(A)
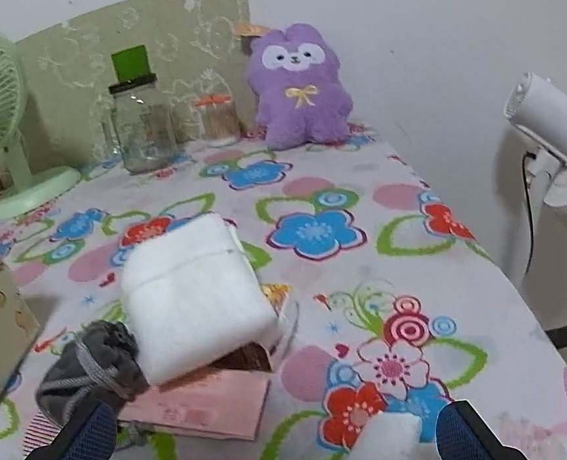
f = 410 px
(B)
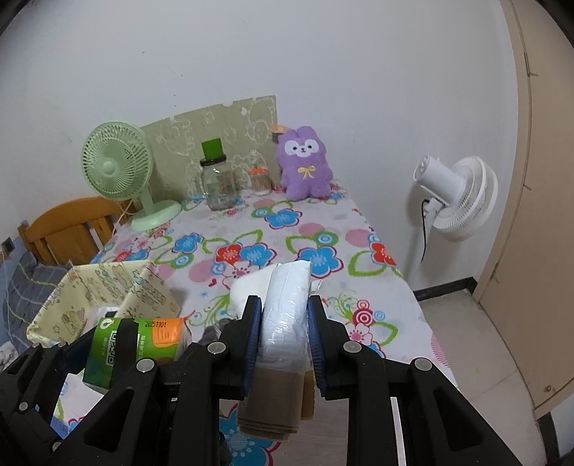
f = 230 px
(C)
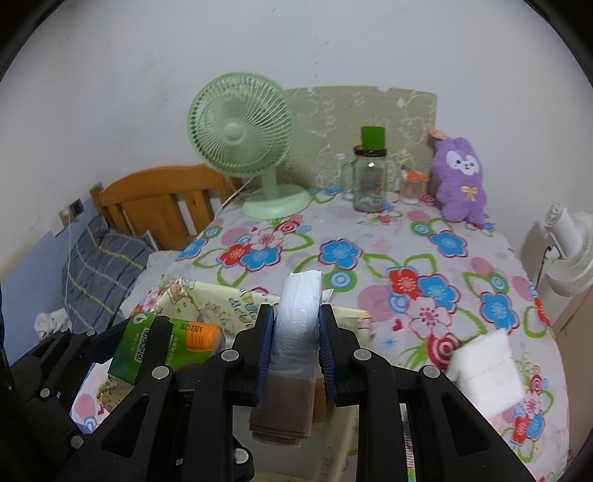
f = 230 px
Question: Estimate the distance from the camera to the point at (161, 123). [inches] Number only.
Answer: 23.1

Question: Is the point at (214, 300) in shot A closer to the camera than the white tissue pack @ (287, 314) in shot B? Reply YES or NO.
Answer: NO.

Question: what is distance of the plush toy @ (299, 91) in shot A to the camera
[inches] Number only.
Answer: 21.3

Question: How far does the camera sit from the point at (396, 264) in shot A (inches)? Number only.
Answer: 10.9

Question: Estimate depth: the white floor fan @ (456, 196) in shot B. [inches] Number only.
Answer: 22.0

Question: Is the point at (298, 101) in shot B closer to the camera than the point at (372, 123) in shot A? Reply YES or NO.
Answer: YES.

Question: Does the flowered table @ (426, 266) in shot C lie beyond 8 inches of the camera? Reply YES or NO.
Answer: YES.

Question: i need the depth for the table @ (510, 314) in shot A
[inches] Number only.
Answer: 8.5

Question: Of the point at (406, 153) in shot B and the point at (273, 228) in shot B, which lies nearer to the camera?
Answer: point at (273, 228) in shot B

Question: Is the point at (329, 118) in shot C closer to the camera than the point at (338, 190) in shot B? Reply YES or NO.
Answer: YES.

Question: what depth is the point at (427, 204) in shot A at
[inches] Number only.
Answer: 14.1

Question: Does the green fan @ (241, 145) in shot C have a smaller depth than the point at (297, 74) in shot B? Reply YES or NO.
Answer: YES.

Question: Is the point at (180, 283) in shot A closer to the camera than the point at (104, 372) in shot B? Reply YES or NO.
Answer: NO.

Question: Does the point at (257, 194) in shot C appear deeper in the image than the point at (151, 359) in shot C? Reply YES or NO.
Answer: YES.

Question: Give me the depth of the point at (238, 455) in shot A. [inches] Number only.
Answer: 6.3

